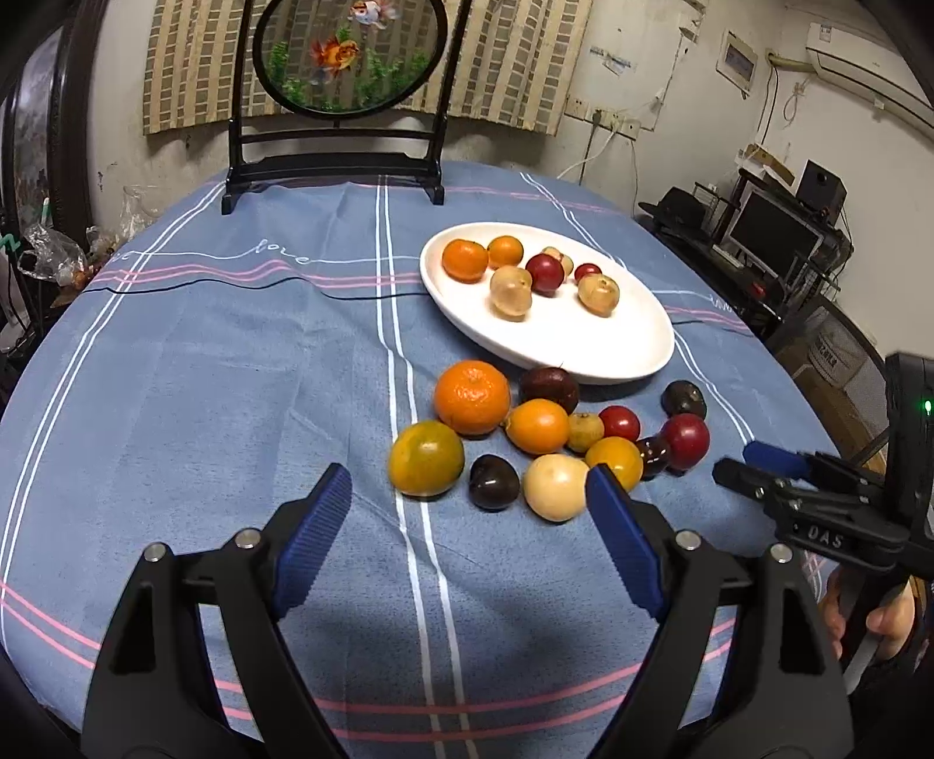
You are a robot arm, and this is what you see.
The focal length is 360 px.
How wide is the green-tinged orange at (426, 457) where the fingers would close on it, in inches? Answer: 1.4
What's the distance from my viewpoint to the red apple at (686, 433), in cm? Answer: 21.1
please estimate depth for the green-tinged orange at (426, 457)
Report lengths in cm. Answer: 17.3
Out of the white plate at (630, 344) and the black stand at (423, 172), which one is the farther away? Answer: black stand
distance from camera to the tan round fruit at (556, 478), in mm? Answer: 178
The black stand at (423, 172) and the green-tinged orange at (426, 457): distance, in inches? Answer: 20.9
